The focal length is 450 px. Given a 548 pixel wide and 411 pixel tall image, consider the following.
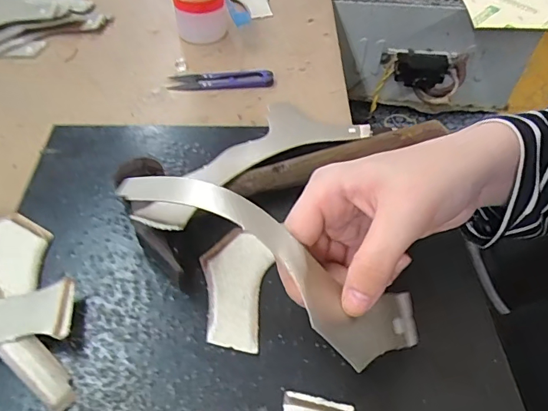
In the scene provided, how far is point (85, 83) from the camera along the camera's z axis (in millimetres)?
438

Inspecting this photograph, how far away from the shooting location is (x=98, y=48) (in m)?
0.48

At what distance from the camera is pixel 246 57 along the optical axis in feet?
1.50

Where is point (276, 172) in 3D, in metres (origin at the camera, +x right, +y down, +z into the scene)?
(0.001, -0.023, 0.312)

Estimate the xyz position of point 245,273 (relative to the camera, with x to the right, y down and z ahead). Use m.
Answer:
(-0.018, 0.042, 0.278)

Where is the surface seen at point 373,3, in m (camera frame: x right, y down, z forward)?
(0.134, -0.270, 0.606)

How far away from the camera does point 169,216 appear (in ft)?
0.84

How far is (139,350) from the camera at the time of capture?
0.25 meters

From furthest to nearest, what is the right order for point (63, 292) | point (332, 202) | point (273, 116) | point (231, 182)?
point (273, 116) > point (231, 182) > point (63, 292) > point (332, 202)

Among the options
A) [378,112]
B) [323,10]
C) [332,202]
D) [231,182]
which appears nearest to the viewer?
[332,202]

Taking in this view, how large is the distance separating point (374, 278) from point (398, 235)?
22 millimetres

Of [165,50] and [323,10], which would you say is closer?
[165,50]

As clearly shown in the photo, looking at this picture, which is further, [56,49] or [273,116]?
[56,49]

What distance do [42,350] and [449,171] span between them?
22.9 cm

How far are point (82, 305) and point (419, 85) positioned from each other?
0.54 meters

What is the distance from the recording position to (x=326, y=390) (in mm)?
237

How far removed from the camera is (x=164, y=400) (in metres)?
0.23

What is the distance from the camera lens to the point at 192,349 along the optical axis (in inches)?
9.88

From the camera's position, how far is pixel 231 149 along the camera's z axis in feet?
1.07

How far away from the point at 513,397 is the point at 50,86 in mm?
448

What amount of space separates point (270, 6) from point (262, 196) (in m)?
0.33

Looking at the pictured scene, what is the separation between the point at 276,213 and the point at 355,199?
0.306ft

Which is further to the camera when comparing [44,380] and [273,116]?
[273,116]
